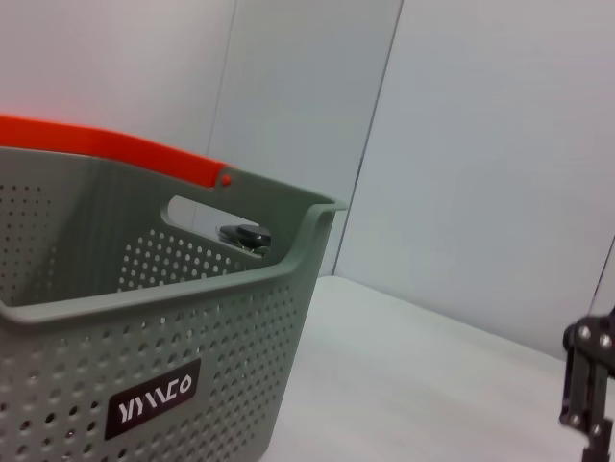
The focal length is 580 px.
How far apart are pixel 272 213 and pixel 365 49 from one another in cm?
50.1

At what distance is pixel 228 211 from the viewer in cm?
47.6

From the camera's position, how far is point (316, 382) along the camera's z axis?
581 mm

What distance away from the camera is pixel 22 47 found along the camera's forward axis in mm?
443

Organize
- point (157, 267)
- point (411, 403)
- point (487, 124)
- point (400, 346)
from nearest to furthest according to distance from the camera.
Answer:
point (157, 267)
point (411, 403)
point (400, 346)
point (487, 124)

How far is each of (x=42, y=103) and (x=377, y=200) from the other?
59.9cm

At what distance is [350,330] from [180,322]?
0.504m

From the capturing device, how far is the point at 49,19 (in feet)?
1.487

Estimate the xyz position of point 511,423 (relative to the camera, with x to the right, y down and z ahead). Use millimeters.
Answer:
(214, 191, 601)

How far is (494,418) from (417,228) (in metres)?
0.394

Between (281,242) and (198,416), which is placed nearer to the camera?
(198,416)

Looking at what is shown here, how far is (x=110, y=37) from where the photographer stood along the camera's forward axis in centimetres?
50.2

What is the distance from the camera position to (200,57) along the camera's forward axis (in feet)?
1.953

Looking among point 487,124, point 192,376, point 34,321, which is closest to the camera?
point 34,321

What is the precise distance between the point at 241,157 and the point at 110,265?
9.34 inches

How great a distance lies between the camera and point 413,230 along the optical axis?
947 millimetres

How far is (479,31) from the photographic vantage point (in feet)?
2.870

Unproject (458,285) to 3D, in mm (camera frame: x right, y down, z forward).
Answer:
(248, 79, 928)

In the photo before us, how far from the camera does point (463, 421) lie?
57.9 cm

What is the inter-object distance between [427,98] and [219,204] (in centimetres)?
54.4

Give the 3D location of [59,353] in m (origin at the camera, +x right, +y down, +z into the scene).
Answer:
(-0.089, 0.044, 0.218)

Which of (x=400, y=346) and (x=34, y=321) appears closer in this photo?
(x=34, y=321)

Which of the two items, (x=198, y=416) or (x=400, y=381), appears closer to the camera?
(x=198, y=416)
